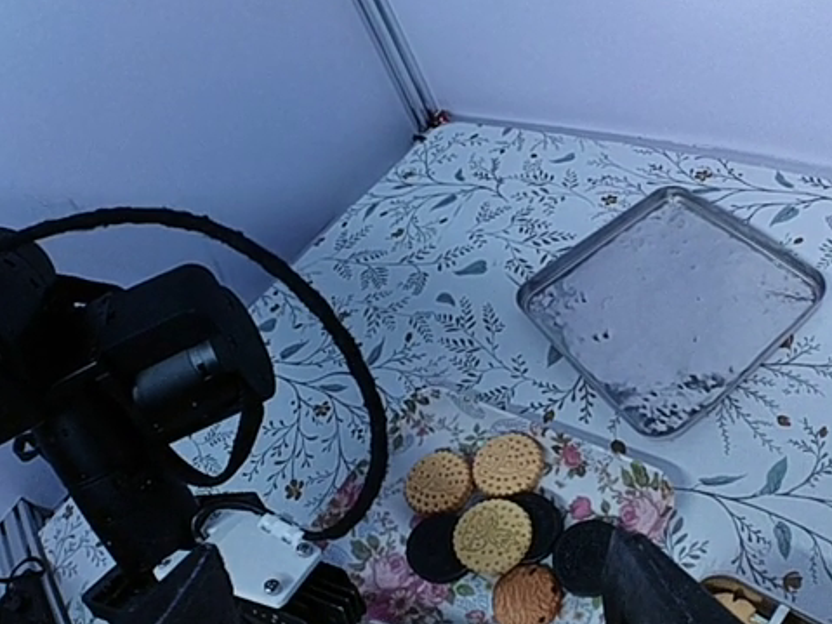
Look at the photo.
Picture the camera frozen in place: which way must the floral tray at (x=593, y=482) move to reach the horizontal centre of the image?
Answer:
left
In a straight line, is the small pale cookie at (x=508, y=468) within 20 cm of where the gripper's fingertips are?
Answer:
No
